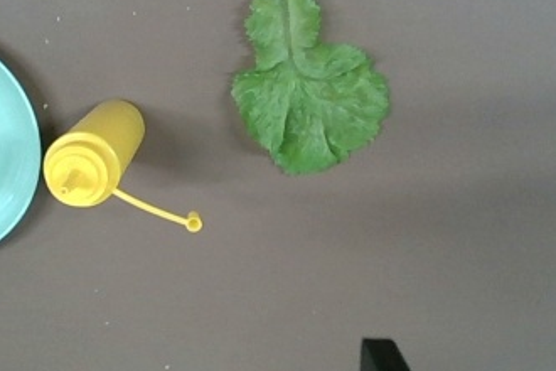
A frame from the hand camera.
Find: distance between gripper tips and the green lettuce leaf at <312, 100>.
Close to 380 mm.
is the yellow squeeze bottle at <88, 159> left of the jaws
Yes
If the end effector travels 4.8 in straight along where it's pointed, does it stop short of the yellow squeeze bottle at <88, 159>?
Yes
